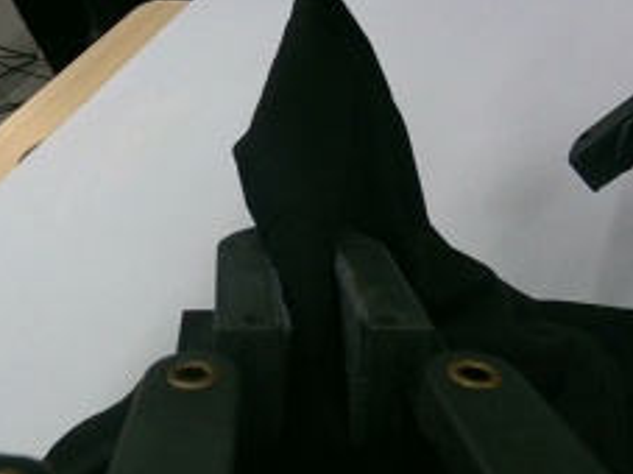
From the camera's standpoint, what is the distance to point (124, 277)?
0.337 meters

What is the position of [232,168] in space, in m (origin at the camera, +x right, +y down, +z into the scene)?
(-0.055, -0.044, 0.389)

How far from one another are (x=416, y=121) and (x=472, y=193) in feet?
0.241

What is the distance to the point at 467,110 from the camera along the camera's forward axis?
0.392 metres

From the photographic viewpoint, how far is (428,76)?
42.4 cm

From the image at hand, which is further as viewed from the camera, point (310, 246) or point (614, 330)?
point (614, 330)

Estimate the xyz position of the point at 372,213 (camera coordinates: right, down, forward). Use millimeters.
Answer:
(12, -5, 139)

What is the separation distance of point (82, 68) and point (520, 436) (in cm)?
57.5

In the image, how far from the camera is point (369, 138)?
0.144m

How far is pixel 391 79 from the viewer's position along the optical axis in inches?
16.86

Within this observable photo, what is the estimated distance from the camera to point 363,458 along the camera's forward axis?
8.1 centimetres

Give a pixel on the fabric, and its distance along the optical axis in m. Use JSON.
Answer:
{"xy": [324, 112], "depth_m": 0.132}

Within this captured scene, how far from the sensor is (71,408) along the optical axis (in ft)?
0.923

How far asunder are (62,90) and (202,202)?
252 millimetres

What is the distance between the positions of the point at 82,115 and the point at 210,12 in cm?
16.2

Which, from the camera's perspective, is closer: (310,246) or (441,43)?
(310,246)

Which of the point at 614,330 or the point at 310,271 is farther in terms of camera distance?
the point at 614,330

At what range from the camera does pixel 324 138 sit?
12.9 cm
